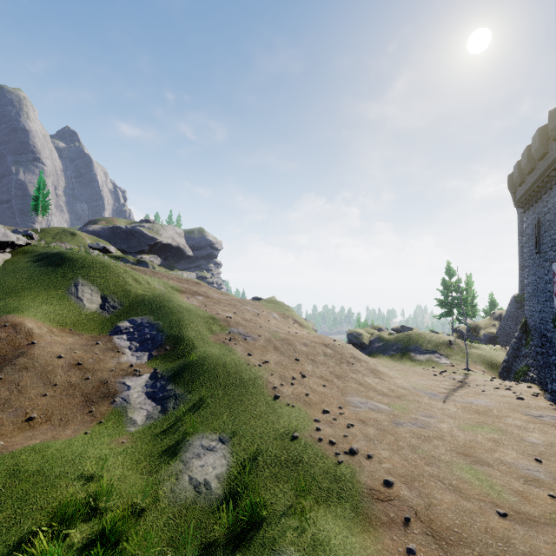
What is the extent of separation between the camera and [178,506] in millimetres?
8141

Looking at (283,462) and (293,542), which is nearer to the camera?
(293,542)

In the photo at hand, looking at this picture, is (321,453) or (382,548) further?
(321,453)

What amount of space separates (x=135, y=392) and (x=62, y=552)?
7572 mm

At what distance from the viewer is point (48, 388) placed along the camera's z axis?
42.8 feet

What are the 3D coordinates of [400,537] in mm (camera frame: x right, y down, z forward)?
(2842, 6038, 6473)

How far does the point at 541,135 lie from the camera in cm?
1858

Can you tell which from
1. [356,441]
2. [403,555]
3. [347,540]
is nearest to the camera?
[403,555]

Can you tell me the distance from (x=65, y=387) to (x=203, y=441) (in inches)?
319

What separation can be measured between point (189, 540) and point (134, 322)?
16.2 m

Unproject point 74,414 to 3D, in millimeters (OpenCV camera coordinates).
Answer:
(-8845, 5941, 12070)

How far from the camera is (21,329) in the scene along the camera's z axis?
16.0 metres

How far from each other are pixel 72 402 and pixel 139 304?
10960mm

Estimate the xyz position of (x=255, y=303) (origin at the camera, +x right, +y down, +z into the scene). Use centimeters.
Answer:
(-247, 286, 3103)

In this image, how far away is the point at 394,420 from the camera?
12133 millimetres

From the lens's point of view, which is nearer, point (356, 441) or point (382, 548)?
point (382, 548)

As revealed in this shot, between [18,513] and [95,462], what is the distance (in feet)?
6.85

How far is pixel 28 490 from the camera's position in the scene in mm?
7711

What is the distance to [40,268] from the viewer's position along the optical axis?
23.1 metres

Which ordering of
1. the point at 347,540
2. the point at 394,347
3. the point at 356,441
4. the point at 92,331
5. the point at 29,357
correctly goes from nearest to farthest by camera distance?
the point at 347,540, the point at 356,441, the point at 29,357, the point at 92,331, the point at 394,347

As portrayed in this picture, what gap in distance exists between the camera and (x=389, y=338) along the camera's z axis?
113ft

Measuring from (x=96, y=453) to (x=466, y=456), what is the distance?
41.8ft

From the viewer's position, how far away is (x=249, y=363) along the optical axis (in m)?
15.7
